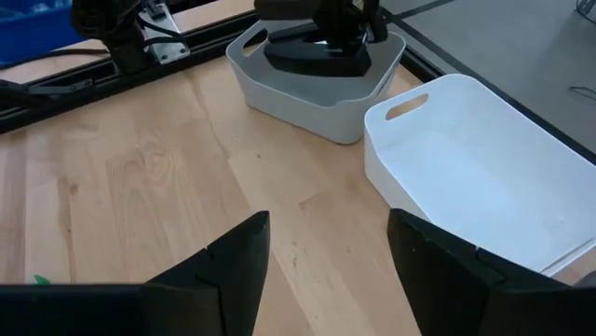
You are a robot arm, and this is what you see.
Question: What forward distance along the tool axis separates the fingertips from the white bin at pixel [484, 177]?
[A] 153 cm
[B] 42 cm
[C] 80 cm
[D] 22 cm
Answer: D

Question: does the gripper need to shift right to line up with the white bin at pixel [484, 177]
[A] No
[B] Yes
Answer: B

